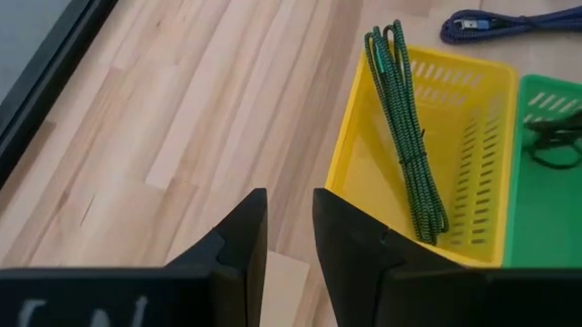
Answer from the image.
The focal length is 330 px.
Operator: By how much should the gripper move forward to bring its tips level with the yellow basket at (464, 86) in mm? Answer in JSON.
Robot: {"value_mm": 165}
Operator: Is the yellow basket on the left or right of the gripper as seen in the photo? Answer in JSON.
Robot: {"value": "right"}
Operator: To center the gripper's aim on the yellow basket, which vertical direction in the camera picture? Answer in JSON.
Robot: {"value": "up"}
